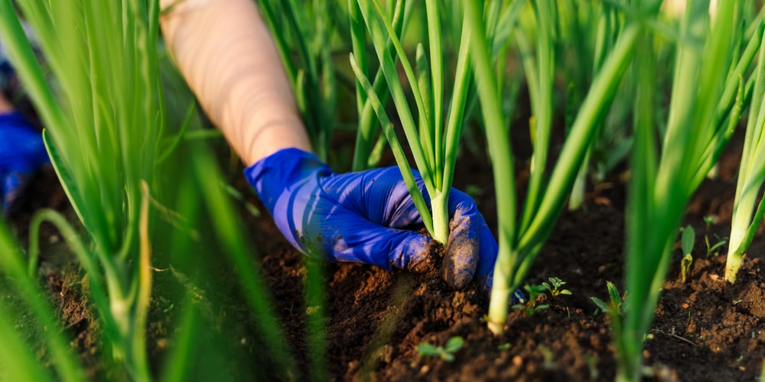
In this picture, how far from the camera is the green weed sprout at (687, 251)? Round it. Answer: The depth is 50 cm.
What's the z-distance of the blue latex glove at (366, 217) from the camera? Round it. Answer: It's about 51 cm away.
